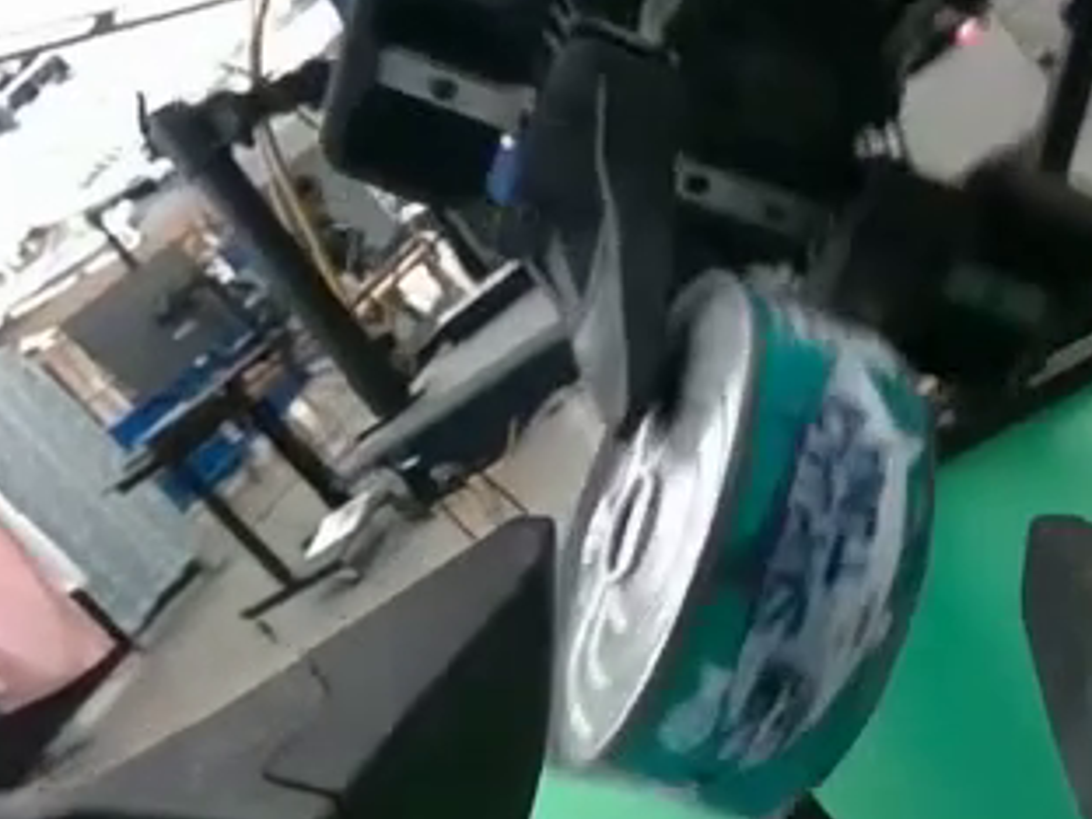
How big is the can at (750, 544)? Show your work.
True size ≈ 7.2 cm
Edge pixels: (669, 789), (826, 317)
Size in the image = √((826 - 669)² + (789 - 317)²) = 497 px
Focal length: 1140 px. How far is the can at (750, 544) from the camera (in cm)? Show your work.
Distance from the camera = focal length · true size / size in the image = 1140 · 7.2 / 497 = 16.5 cm
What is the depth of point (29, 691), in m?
4.97
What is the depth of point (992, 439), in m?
0.71
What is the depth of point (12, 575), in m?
5.16
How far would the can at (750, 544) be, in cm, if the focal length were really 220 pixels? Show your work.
Distance from the camera = focal length · true size / size in the image = 220 · 7.2 / 497 = 3.2 cm
